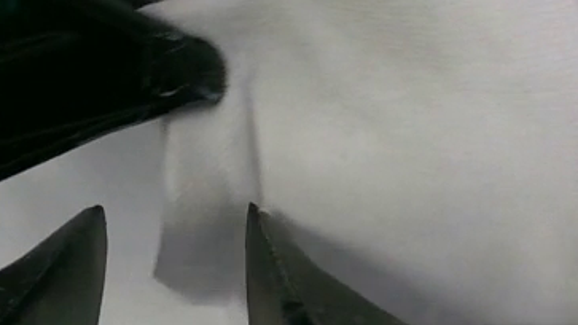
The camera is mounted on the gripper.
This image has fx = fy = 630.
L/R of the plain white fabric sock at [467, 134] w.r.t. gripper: Right.
